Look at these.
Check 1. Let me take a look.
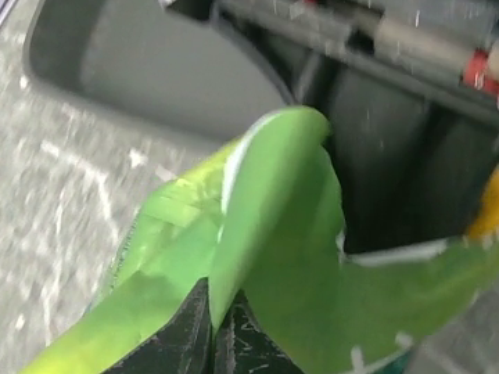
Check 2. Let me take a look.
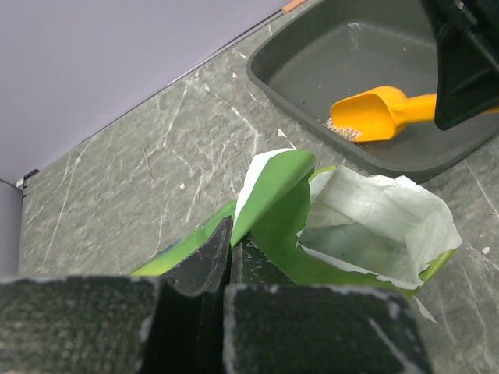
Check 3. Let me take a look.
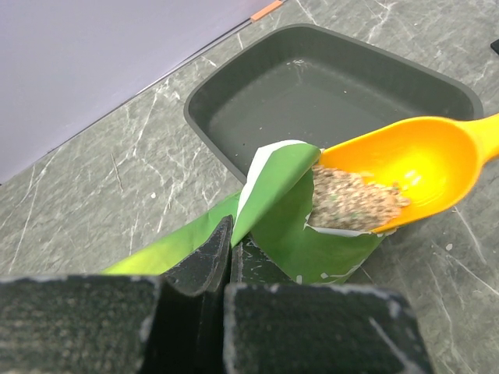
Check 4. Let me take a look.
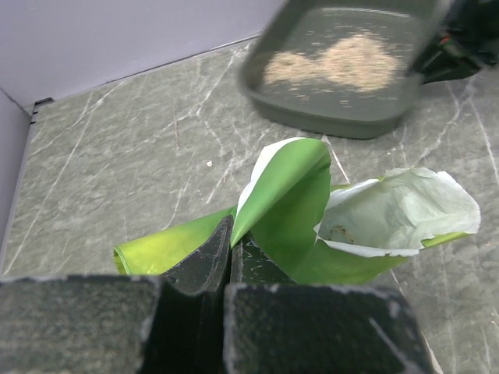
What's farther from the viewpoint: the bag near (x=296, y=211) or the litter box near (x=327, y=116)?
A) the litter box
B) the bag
A)
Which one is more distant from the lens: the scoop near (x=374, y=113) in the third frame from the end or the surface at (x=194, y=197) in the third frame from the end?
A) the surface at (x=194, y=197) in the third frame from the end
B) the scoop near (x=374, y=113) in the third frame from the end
A)
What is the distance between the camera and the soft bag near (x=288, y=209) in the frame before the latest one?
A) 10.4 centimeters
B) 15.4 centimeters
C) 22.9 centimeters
B)
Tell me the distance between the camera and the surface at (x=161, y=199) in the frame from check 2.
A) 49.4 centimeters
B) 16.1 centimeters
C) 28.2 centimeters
A)
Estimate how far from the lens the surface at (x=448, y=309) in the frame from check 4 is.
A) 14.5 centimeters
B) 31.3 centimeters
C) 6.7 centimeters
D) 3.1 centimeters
B)
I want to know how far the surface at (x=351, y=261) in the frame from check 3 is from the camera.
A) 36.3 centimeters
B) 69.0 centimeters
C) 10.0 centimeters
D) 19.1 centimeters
D)
